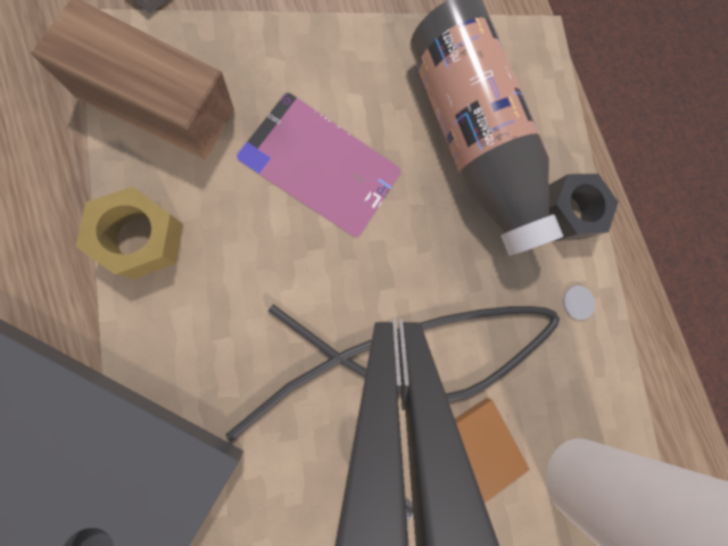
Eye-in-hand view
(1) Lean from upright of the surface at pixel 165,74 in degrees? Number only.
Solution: 90
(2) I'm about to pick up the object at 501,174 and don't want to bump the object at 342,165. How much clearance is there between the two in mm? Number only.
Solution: 32
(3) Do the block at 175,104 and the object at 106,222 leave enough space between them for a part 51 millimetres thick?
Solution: No
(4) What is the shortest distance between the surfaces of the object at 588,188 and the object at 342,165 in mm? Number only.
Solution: 95
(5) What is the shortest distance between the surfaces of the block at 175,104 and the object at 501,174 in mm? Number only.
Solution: 112
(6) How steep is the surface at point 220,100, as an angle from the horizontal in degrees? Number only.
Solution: 90
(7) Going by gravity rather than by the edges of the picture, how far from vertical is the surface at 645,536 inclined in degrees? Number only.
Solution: 5
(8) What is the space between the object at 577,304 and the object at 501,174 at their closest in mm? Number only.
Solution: 40
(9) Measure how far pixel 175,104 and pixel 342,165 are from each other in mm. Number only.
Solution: 92
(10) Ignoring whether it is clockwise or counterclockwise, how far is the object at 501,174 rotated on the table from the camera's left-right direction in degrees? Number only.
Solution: 69
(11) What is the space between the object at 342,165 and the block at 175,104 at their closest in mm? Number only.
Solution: 13
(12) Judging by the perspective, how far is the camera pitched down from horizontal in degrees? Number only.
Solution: 78
